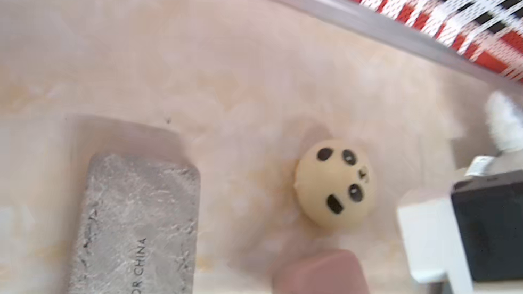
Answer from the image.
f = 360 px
| gripper opening for the panda ball (mm) | 60 |
| estimated depth of the panda ball (mm) | 273 |
